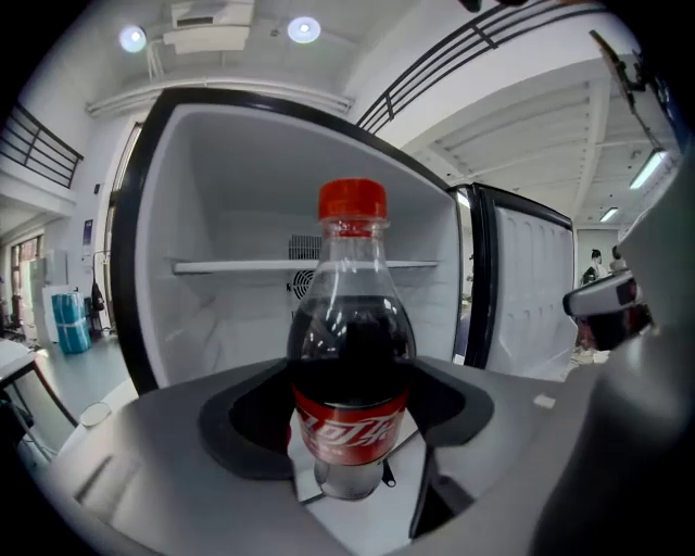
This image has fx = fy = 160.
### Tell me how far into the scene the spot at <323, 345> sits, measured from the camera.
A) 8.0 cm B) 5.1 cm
A

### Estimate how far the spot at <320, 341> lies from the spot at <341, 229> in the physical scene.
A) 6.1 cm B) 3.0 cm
A

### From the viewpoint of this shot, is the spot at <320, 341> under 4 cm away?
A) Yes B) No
B

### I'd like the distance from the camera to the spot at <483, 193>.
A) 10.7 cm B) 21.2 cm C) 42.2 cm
B

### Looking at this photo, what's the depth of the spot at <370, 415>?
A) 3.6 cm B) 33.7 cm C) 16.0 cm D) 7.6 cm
D

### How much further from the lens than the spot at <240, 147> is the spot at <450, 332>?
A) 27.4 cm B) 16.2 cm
B

